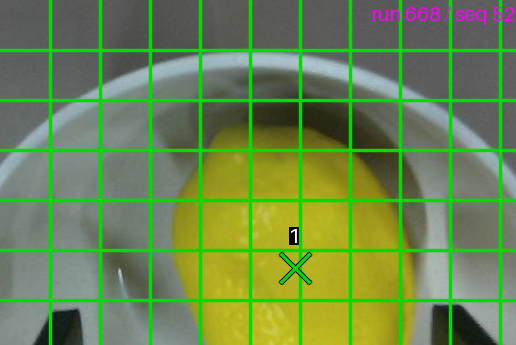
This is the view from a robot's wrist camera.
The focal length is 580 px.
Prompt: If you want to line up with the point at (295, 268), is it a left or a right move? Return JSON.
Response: {"answer": "right"}

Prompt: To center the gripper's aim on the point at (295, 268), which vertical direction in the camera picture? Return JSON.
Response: {"answer": "up"}

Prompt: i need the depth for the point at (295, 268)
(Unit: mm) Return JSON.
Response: {"answer_mm": 151}

